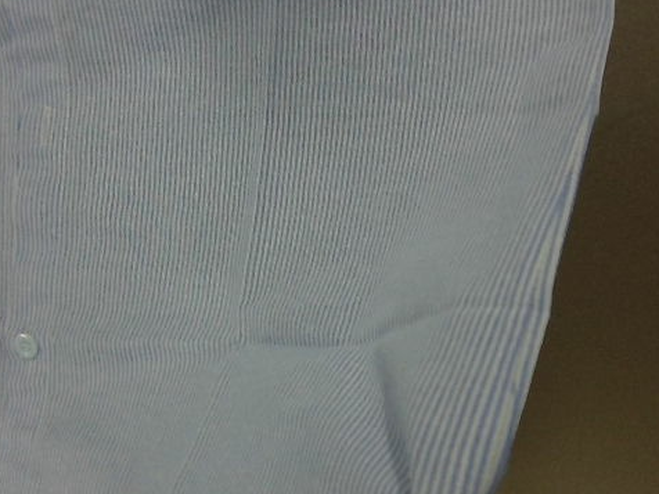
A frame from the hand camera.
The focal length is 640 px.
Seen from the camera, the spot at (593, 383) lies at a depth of 10 in.
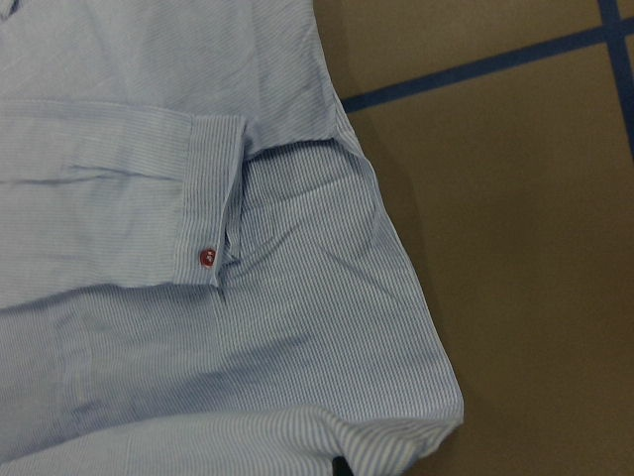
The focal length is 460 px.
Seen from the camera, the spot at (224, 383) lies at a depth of 13 in.
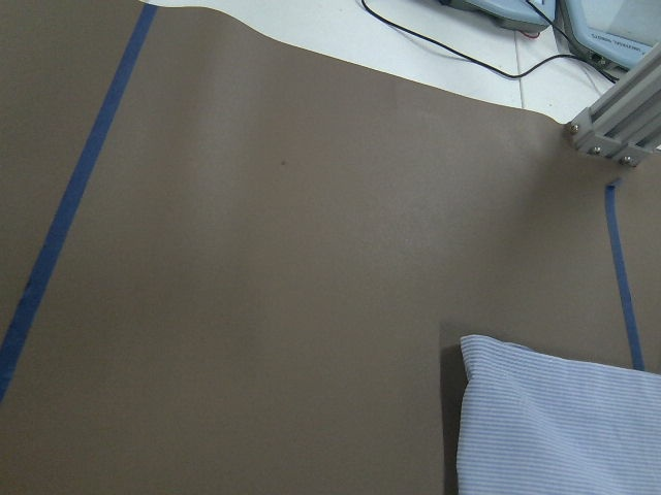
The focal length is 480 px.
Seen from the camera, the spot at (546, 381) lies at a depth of 12 in.
